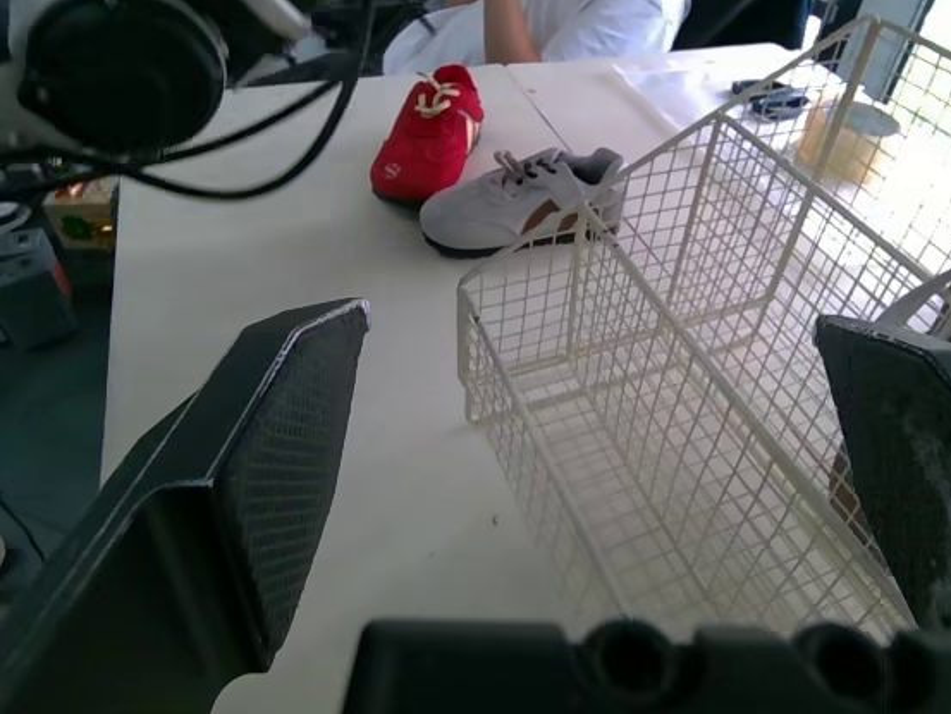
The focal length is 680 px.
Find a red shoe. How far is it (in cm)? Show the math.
Pixel: (425, 150)
Edge pixels: (397, 119), (468, 155)
Size in the image = sqrt((468 - 397)^2 + (155 - 119)^2) = 80 px
Actual size: about 6.7 cm
Distance from the camera = focal length * actual size / size in the image = 680 * 6.7 / 80 = 57.0 cm
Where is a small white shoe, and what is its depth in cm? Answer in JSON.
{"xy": [475, 219], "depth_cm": 49.8}
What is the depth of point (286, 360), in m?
0.07
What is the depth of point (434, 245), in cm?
51.4
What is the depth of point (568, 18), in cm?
99.2
